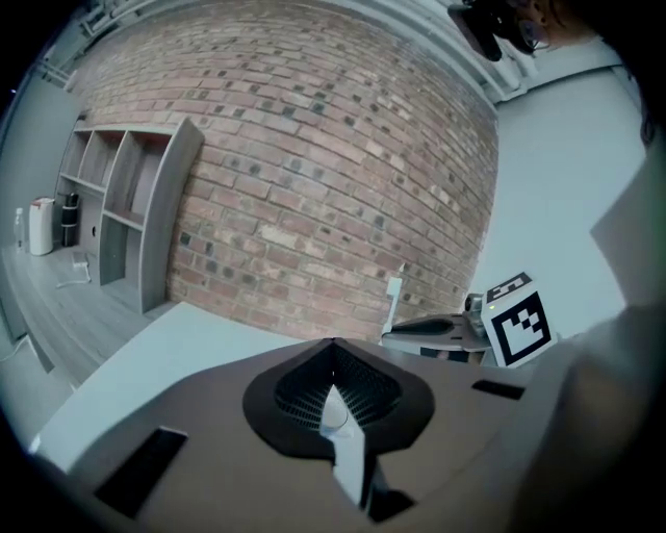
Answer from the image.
<question>distance from camera to the toothbrush seen at 393,293?
(1) 39.7 centimeters
(2) 19.5 centimeters</question>
<answer>2</answer>
<question>distance from camera to point 306,260?
(1) 50.9 centimeters
(2) 197.9 centimeters
(3) 100.3 centimeters
(4) 25.8 centimeters</question>
<answer>1</answer>
<question>Point 302,238 is how far from the camera?
(1) 49.2 centimeters
(2) 164.0 centimeters
(3) 26.9 centimeters
(4) 89.8 centimeters</question>
<answer>1</answer>
<question>Does point 203,186 appear closer to the camera than point 441,272 in this picture?
(1) Yes
(2) No</question>
<answer>1</answer>
<question>what is distance of point 254,210 to the camera
(1) 4.3 centimeters
(2) 44.3 centimeters
(3) 20.3 centimeters
(4) 9.3 centimeters</question>
<answer>2</answer>
<question>Can you tell if point 350,289 is more than 20 centimeters away from the camera?
(1) Yes
(2) No</question>
<answer>1</answer>
